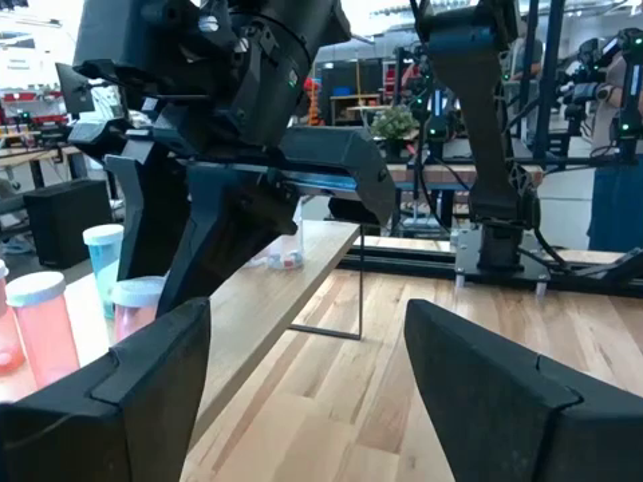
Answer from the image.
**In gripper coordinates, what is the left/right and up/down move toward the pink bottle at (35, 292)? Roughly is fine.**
Go 13 cm left and 4 cm down.

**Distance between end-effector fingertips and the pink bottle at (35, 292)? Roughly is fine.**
The gap is 16 cm.

